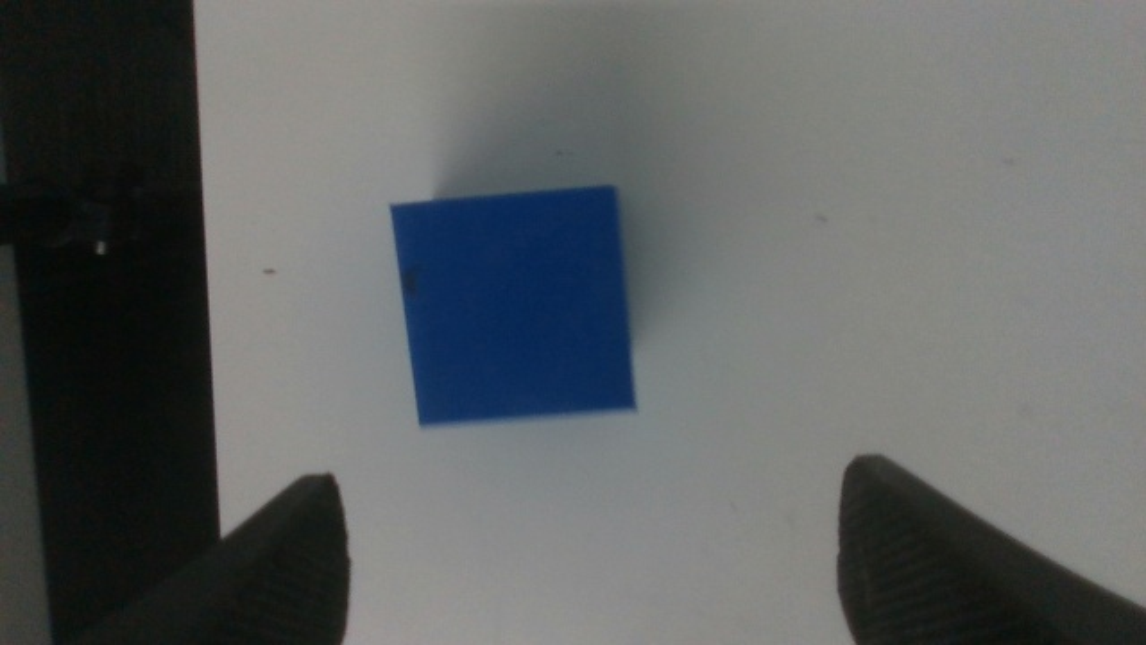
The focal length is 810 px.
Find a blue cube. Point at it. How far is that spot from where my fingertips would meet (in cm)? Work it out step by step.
Where the fingertips would meet: at (607, 521), depth ~ 11.9 cm
Blue cube: at (516, 305), depth ~ 17.8 cm
Ahead = object depth - fingertip depth = 17.8 - 11.9 = 5.9 cm
Right of the fingertips ~ -1.8 cm
Down from the fingertips ~ -3.3 cm
Straight-line distance = sqrt(ahead**2 + right**2 + down**2) = sqrt(5.9**2 + (-1.8)**2 + (-3.3)**2) = 7.0 cm
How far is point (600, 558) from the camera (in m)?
0.245
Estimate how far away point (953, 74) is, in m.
0.223
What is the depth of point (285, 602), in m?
0.096
